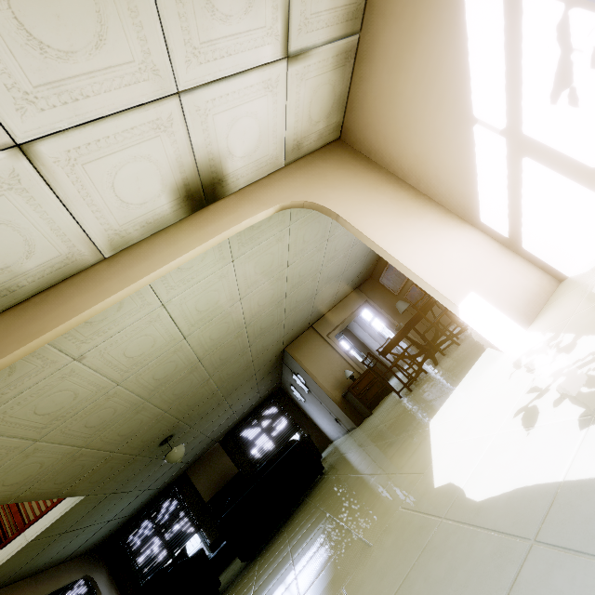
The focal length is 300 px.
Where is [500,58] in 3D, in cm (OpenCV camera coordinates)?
(146, -172, 214)

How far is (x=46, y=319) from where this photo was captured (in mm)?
2193

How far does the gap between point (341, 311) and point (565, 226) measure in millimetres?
6828

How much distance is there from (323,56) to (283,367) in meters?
8.55

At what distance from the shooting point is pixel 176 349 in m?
4.35

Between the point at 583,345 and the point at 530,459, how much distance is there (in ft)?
2.43

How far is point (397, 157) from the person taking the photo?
3195 millimetres

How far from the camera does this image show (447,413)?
2.40 m

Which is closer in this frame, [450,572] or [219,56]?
[450,572]

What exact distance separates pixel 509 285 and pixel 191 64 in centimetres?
302

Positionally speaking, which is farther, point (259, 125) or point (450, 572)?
point (259, 125)

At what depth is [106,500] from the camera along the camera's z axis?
21.7 ft

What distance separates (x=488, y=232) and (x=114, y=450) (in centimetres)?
647

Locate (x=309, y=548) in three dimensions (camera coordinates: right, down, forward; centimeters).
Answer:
(10, 219, 261)

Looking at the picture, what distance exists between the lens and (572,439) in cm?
103

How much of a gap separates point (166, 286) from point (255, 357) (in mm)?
4195

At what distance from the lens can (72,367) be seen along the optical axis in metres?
3.14

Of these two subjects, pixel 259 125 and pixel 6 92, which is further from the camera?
pixel 259 125

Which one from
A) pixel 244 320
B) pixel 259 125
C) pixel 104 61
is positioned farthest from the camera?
pixel 244 320

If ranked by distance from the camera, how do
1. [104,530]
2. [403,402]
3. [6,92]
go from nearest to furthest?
[6,92]
[403,402]
[104,530]

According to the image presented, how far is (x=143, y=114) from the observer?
1975 mm

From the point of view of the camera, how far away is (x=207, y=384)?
6.19m

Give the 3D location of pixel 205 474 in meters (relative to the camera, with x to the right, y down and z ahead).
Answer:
(-3.09, 5.99, 10.05)
